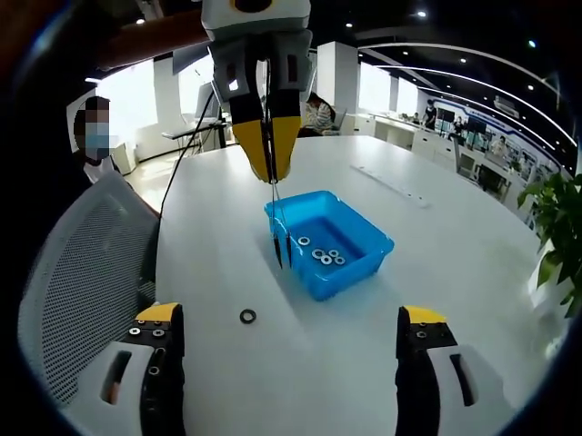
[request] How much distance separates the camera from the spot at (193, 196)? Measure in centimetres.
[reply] Around 43.4 cm.
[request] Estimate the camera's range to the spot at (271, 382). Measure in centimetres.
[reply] Around 13.7 cm.
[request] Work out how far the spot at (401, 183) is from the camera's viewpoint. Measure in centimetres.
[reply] Around 51.3 cm.
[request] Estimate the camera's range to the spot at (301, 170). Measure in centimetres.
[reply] Around 55.9 cm.
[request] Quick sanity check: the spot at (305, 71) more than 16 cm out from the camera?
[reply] No.
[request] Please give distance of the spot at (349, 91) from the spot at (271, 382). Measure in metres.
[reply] Around 4.957 m.
